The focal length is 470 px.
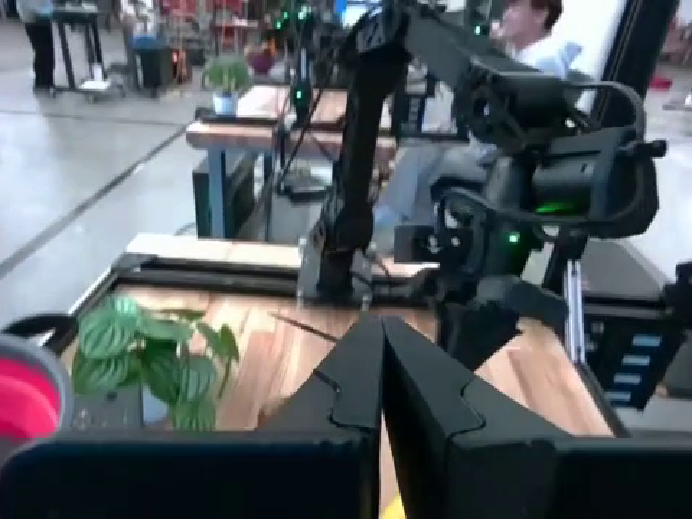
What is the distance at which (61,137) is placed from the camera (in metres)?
4.161

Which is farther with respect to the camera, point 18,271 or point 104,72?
point 104,72

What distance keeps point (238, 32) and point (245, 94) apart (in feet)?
11.343

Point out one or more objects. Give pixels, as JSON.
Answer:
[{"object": "table", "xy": [293, 107]}]

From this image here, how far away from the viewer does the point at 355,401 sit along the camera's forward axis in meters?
0.066

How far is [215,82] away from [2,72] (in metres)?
4.931

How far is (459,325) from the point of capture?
14.65 inches

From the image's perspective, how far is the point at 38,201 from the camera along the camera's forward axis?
9.811 feet

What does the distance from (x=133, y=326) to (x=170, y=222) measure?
2.560 meters

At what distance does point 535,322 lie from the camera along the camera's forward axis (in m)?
0.786

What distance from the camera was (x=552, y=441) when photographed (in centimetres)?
3.7

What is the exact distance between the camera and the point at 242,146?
5.702ft

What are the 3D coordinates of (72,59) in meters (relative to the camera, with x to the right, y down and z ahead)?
(-2.947, -2.154, 4.959)

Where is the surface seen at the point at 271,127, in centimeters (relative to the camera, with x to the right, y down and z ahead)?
(-29.2, -51.7, 183.2)

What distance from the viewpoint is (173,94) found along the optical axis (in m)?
5.406

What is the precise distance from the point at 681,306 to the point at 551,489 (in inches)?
39.44

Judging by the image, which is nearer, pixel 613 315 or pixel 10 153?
pixel 613 315

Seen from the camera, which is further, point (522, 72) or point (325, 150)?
point (325, 150)
